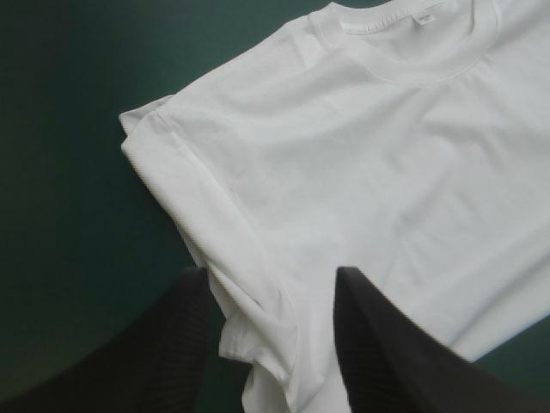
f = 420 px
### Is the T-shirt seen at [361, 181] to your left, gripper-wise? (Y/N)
N

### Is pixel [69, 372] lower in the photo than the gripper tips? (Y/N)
Y

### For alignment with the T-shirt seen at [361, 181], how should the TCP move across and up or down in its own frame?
7.3 centimeters right, 4.6 centimeters down

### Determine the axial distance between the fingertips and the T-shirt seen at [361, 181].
About 21.9 centimeters

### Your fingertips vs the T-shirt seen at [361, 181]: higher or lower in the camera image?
Lower

